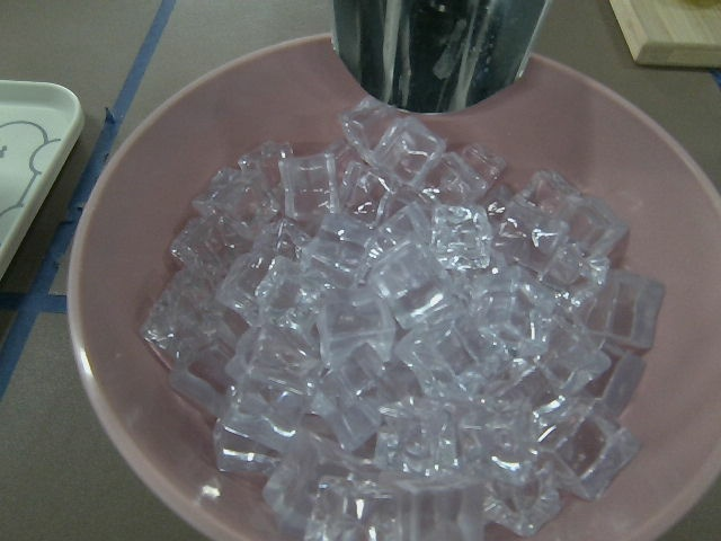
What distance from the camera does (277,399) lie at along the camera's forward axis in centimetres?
17.1

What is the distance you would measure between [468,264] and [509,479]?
7.8cm

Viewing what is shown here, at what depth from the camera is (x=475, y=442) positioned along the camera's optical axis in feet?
0.541

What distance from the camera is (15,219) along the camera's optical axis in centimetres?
27.7

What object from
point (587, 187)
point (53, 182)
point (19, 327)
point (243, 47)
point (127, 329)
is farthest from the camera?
point (243, 47)

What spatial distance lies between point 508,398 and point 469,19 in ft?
0.414

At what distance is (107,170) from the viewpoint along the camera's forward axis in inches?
6.60

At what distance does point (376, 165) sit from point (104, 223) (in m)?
0.109

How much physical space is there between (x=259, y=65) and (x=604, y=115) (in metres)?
0.135

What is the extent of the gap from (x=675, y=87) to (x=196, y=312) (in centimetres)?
35.0

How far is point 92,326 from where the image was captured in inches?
5.71

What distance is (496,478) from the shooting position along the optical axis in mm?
161

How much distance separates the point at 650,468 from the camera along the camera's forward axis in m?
0.143

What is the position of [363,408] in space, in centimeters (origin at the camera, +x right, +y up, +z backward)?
(0.1, -4.4, -17.1)

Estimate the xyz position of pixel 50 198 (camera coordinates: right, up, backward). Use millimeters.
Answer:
(-171, 41, -287)

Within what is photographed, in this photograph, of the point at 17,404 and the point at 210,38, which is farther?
the point at 210,38

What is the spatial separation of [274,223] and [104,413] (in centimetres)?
10.4

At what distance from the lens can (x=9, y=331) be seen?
0.243 m

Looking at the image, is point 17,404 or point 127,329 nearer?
point 127,329

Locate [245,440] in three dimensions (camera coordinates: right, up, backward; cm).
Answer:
(-3.6, -5.2, -16.5)

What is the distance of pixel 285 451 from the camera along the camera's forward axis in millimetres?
164

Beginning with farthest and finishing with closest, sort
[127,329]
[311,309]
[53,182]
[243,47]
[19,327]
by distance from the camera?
[243,47] > [53,182] > [19,327] > [311,309] > [127,329]

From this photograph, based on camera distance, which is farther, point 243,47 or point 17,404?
point 243,47
